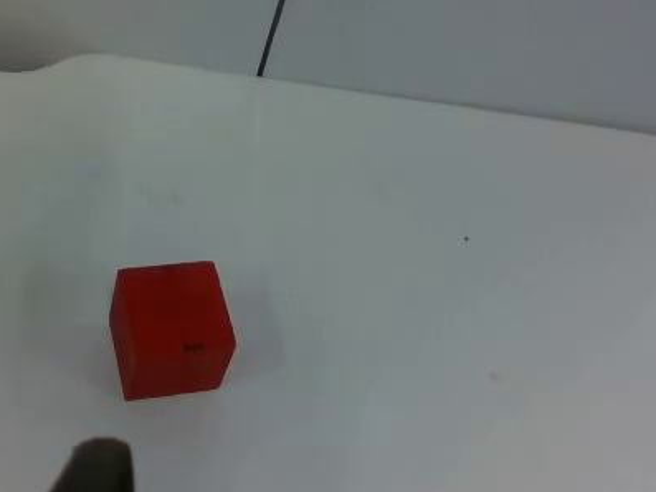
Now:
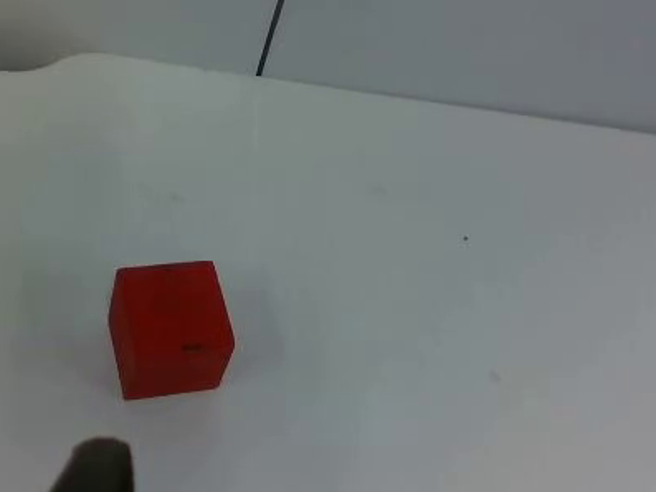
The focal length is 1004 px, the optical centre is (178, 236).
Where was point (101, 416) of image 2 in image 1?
[101, 417]
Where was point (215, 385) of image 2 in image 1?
[216, 385]
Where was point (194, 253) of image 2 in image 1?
[195, 253]
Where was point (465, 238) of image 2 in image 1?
[466, 239]
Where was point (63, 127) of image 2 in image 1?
[64, 128]
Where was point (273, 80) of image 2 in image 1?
[275, 81]
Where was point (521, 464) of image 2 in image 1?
[523, 465]
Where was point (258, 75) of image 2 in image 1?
[259, 76]
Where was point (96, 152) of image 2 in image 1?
[97, 153]
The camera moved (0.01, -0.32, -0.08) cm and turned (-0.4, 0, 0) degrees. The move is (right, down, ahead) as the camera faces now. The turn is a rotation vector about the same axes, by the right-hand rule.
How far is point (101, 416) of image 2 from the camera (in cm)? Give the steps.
Match in image 1: (101, 417)
Lens distortion: small
Corrected for the turn = (101, 417) rotated by (0.4, 0, 0) degrees = (101, 410)
Parallax in y = 410 - 416 = -6 px, too small to triangulate
Estimated depth ≈ 49.9 cm
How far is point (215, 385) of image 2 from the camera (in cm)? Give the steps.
Match in image 1: (216, 385)
Lens distortion: small
Corrected for the turn = (216, 385) rotated by (0.4, 0, 0) degrees = (216, 378)
Parallax in y = 378 - 385 = -7 px, too small to triangulate
Estimated depth ≈ 51.3 cm
